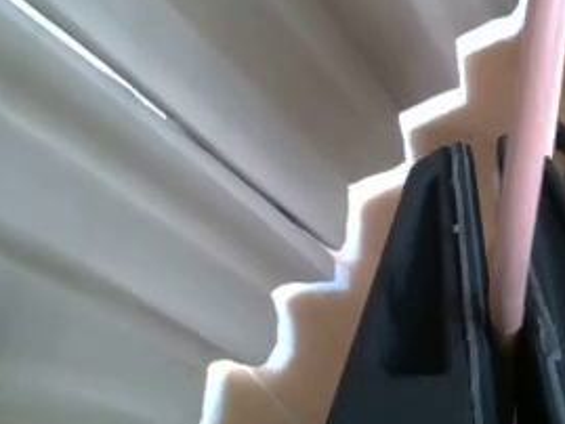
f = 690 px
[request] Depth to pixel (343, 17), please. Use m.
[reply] 1.11 meters
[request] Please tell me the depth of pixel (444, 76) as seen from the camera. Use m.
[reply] 1.33 meters
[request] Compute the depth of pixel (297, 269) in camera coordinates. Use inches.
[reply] 52 inches
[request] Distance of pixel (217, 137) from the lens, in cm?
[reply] 107 centimeters
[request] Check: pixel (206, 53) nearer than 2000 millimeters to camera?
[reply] yes
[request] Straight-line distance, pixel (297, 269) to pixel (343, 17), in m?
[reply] 0.48 meters
